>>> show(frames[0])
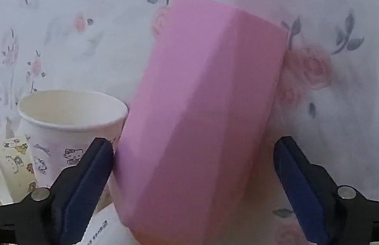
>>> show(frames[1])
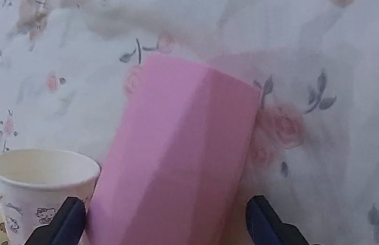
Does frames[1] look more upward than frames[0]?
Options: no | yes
yes
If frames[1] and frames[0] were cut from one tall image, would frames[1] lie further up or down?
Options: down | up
up
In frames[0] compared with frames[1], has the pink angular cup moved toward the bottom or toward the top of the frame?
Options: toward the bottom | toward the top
toward the top
